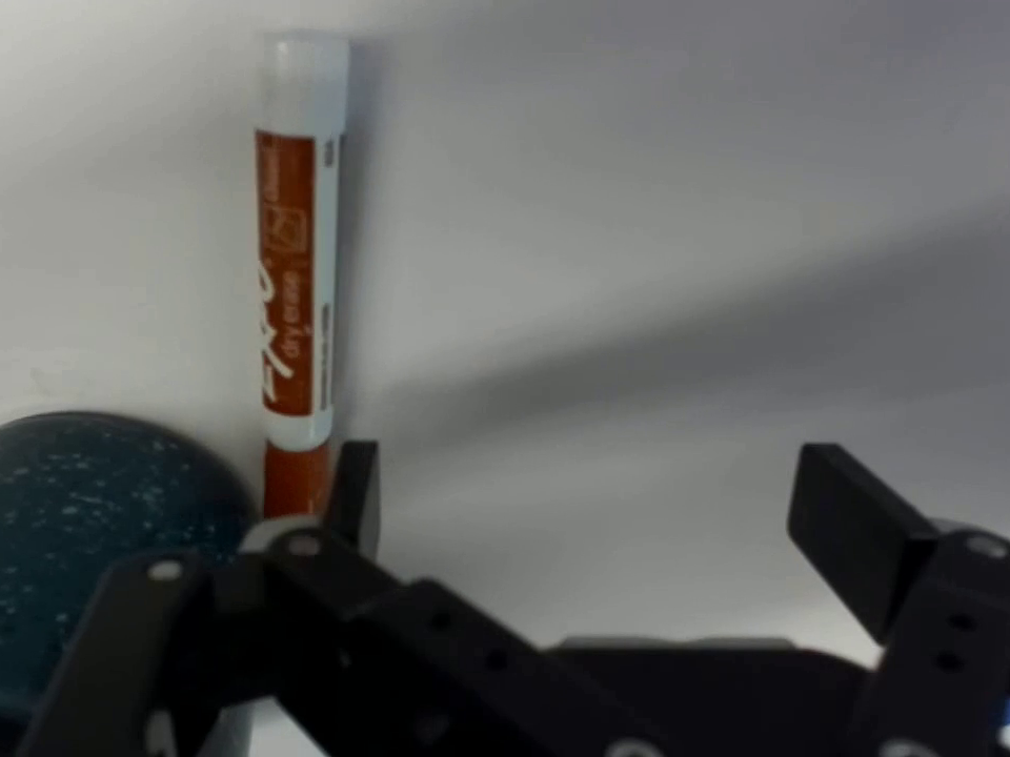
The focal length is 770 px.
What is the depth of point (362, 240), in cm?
17.8
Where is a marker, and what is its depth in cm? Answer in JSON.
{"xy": [303, 56], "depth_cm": 15.6}
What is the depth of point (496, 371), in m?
0.198
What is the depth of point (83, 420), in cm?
19.3
